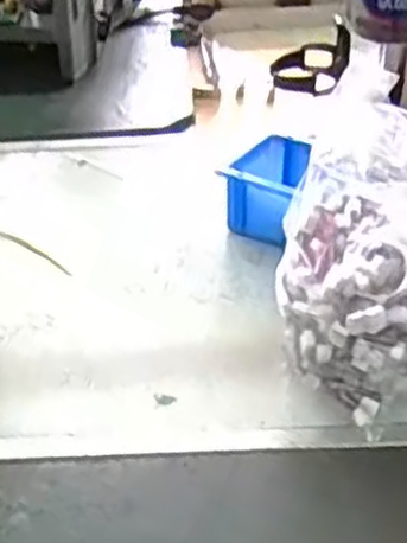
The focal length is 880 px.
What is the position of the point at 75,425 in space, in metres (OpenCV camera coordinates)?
(-0.104, 0.124, 0.699)

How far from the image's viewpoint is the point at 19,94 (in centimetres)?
119.1

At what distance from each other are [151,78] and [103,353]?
587 mm

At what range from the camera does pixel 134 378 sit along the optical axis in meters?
0.743

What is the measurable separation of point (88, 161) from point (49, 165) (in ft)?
0.169

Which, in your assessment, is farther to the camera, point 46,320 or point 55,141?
point 55,141

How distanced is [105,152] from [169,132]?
0.092 m

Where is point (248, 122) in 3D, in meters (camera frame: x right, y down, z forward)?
(0.064, -0.212, 1.313)

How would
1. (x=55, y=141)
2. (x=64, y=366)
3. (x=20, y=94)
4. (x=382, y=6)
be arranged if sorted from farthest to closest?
1. (x=20, y=94)
2. (x=55, y=141)
3. (x=64, y=366)
4. (x=382, y=6)

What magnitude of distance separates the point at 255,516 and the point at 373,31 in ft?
1.066

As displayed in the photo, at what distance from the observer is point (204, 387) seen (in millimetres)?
733

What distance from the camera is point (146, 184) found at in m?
1.016

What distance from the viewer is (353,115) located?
0.703 m

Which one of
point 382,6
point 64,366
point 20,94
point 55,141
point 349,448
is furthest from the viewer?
point 20,94

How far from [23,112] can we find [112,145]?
0.157 metres

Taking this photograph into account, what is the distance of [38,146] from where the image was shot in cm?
105.4

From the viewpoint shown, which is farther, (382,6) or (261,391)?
(261,391)

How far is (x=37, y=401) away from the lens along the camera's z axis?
0.718m

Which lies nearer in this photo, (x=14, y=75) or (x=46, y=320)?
(x=46, y=320)

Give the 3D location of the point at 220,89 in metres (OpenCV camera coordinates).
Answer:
(0.023, -0.268, 1.359)

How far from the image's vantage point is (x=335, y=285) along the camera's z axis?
652mm

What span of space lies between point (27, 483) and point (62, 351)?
156mm

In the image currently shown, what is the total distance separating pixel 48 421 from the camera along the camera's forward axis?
70.2 cm
